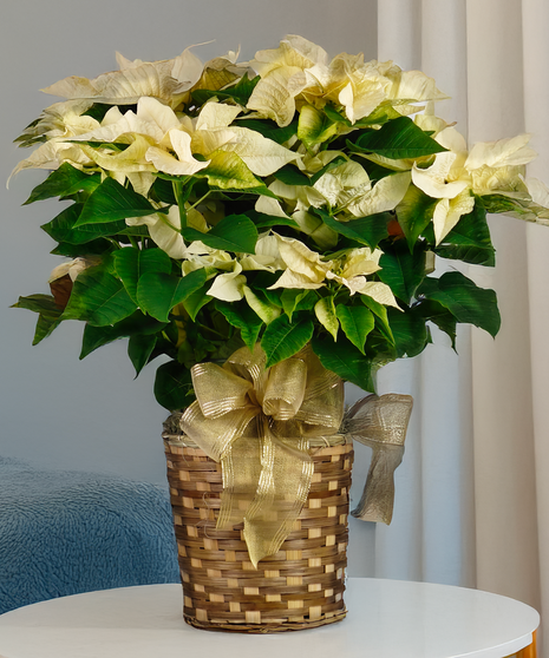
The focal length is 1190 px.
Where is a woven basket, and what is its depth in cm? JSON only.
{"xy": [278, 574], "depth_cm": 130.3}
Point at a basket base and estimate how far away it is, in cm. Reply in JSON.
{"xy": [262, 626], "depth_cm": 130.5}
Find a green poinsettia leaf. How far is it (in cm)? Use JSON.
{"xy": [398, 140], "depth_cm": 123.4}
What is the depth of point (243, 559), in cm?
130.3
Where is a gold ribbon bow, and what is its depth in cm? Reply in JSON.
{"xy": [263, 438], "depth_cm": 129.7}
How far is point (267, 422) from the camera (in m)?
1.312
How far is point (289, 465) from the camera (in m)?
1.282
